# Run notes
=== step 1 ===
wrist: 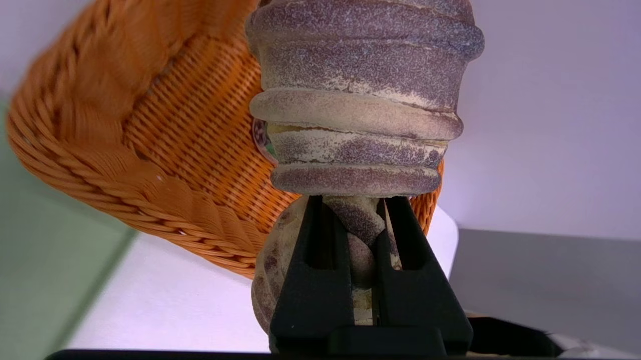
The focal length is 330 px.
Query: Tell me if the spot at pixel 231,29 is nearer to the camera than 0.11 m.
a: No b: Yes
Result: a
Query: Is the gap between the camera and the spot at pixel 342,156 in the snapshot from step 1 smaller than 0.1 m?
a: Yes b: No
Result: a
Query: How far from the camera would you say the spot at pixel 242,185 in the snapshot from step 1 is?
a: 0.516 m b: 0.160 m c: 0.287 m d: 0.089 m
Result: c
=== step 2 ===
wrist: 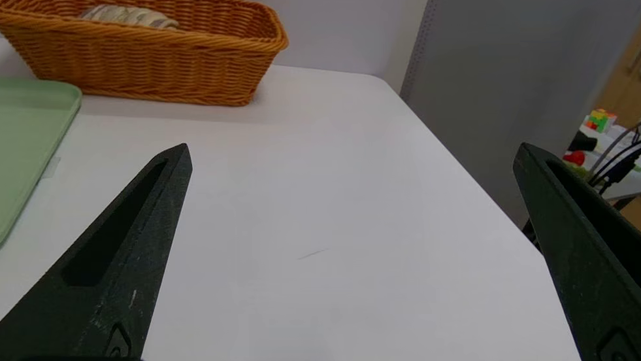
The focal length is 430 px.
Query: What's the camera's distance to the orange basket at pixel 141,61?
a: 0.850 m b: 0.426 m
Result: b
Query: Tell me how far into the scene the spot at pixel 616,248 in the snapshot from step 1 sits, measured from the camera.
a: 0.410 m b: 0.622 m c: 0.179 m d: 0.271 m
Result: a
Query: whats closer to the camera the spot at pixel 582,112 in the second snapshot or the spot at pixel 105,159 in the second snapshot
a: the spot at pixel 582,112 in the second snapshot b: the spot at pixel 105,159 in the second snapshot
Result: b
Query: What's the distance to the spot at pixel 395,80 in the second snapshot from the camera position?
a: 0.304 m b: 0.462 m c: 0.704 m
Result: c
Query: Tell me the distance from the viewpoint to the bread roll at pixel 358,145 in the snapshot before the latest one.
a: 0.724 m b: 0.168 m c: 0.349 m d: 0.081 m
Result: d
